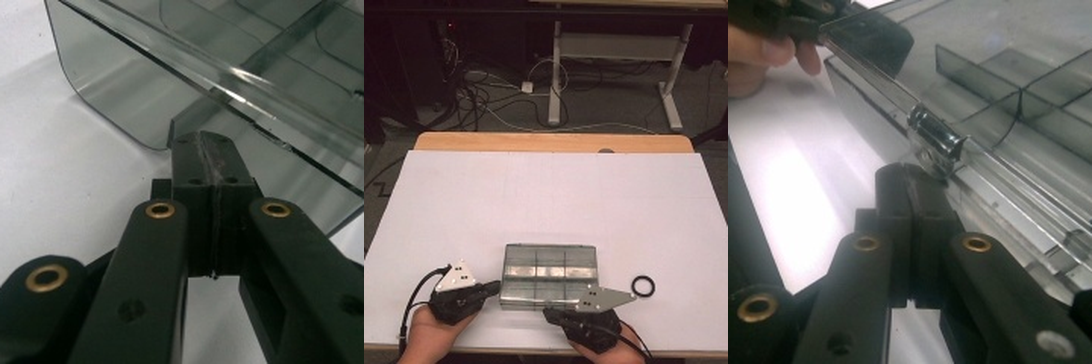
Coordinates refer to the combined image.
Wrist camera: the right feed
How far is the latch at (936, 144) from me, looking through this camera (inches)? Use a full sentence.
In this image, the depth of the latch at (936, 144) is roughly 3.6 inches.
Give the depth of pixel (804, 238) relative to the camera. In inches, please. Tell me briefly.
The camera sees pixel (804, 238) at a depth of 5.5 inches.
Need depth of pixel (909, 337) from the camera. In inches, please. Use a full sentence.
The distance between the camera and pixel (909, 337) comes out to 4.2 inches.
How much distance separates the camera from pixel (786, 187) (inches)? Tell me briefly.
The camera depth at pixel (786, 187) is 6.3 inches.
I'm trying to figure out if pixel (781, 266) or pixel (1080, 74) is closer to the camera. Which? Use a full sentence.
Out of pixel (781, 266) and pixel (1080, 74), closest to the camera is pixel (781, 266).
